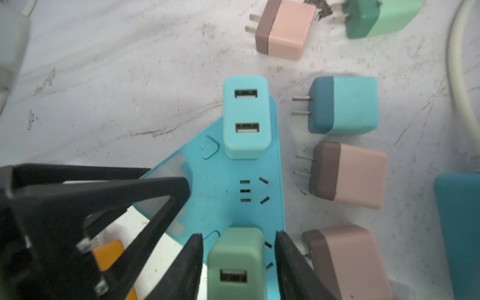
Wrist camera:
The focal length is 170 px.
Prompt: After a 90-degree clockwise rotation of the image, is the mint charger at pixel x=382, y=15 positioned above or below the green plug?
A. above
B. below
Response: B

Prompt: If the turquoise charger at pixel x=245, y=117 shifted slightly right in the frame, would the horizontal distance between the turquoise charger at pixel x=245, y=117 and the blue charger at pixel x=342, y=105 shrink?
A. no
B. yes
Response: B

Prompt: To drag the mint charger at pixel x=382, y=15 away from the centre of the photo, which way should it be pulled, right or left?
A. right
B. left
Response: A

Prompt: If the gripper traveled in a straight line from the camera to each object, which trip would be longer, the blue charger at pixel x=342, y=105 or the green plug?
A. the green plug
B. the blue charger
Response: B

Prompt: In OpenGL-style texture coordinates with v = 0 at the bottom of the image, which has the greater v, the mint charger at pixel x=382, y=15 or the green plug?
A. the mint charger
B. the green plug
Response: A

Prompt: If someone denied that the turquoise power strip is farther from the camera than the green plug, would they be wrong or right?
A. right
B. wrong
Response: B

